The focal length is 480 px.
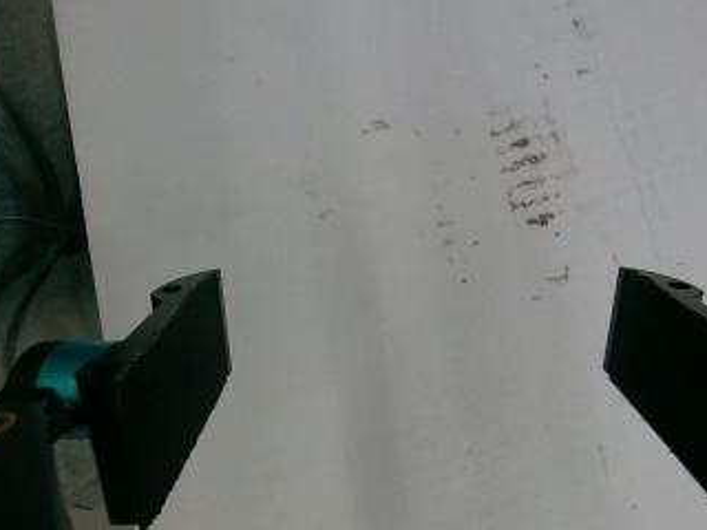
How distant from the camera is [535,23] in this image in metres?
0.282

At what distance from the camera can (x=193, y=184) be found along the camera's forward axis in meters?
0.259

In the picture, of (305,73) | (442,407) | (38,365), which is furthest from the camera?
(305,73)

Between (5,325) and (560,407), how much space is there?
36.0cm

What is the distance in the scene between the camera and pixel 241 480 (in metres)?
0.239

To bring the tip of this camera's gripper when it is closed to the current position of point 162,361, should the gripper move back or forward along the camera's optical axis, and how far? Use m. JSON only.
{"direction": "back", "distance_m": 0.035}

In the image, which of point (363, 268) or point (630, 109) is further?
point (630, 109)

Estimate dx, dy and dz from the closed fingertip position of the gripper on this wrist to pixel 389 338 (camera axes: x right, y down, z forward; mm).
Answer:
(7, 33, 140)

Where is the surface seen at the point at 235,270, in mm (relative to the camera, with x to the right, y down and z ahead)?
(-62, 3, 254)

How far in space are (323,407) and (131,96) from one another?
0.645 ft

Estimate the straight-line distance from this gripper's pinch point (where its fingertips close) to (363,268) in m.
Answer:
0.145

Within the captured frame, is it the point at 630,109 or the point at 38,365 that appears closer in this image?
the point at 38,365

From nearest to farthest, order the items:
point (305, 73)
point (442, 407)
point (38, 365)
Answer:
1. point (38, 365)
2. point (442, 407)
3. point (305, 73)

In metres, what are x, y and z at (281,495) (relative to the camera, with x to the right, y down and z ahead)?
(-0.036, 0.115, 0.239)

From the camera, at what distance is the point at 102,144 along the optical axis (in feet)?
0.850

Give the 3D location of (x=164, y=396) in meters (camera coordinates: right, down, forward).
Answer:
(-0.030, 0.021, 0.077)

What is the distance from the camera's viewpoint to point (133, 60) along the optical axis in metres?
0.266

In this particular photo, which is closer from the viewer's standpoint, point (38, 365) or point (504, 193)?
point (38, 365)

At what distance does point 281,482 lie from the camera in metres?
0.240

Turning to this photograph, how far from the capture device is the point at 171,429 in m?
0.079

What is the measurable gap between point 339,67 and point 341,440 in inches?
8.00

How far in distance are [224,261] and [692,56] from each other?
30.3 centimetres

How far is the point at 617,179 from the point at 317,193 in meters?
0.172

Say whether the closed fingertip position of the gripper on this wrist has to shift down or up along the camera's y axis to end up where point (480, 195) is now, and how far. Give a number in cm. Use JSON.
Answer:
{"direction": "up", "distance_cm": 4.5}

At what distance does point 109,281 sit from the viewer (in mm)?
250

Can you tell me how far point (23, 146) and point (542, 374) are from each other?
407 mm

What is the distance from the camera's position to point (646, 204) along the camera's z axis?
270 mm
